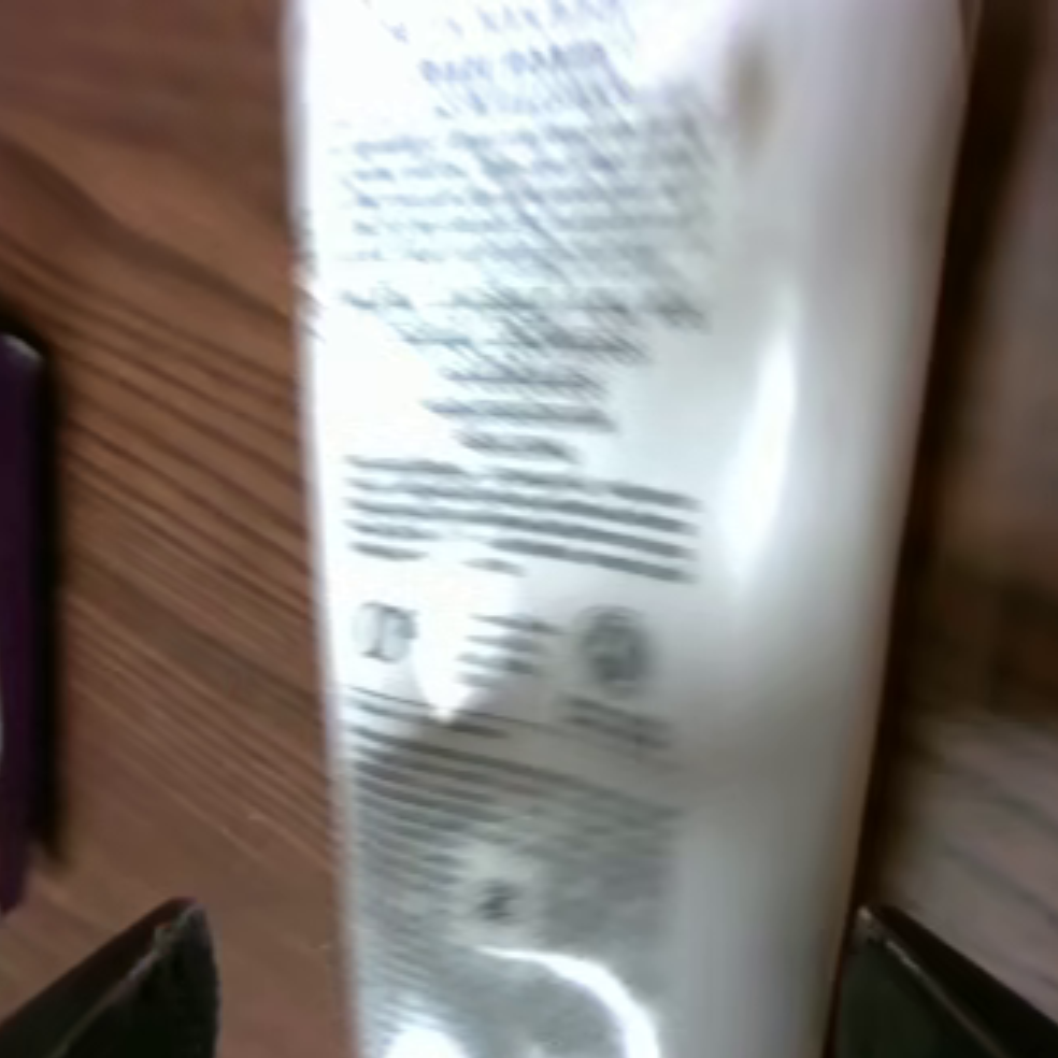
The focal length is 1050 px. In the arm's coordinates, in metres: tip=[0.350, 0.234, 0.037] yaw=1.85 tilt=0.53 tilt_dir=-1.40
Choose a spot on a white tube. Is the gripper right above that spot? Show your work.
White tube: at (620, 182)
Where the gripper would land: (610, 855)
Error right in the picture: about -0.003 m
Error up in the picture: about 0.065 m
Picture right, in the arm's axes = (cos(yaw), sin(yaw)) = (cos(1.85), sin(1.85)) = (-0.276, 0.961)
Picture up, in the arm's axes = (-sin(yaw), cos(yaw)) = (-0.961, -0.276)
Move = error right * picture right + error up * picture up = -0.003 * (-0.276, 0.961) + 0.065 * (-0.961, -0.276) = (-0.062, -0.021) m
Goal = tip + move = (0.350, 0.234) + (-0.062, -0.021) = (0.288, 0.213) m
Distance to move = sqrt((-0.062)^2 + (-0.021)^2) = 0.065 m
Lined up (within 0.02 m)? 0.065 >= 0.02, so no
